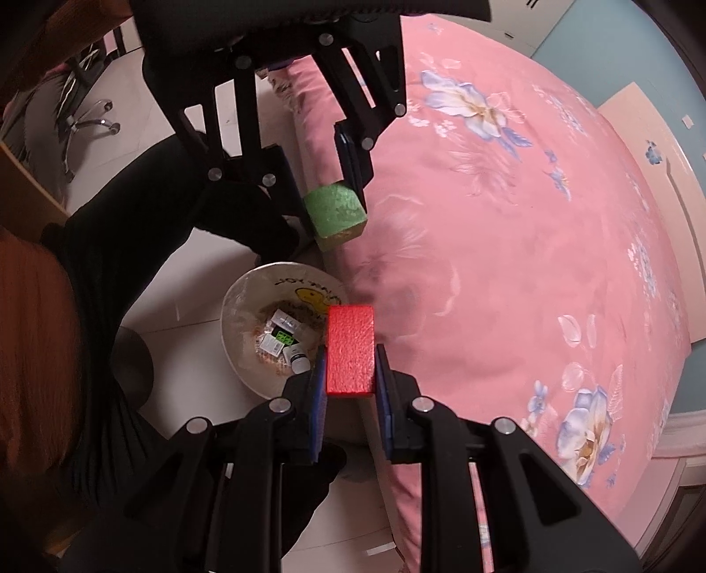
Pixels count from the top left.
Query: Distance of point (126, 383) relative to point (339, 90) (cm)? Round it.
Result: around 79 cm
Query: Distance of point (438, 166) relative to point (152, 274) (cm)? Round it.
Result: around 46 cm
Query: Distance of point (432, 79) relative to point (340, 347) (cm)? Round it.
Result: around 52 cm
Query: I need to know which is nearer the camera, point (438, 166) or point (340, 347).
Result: point (340, 347)
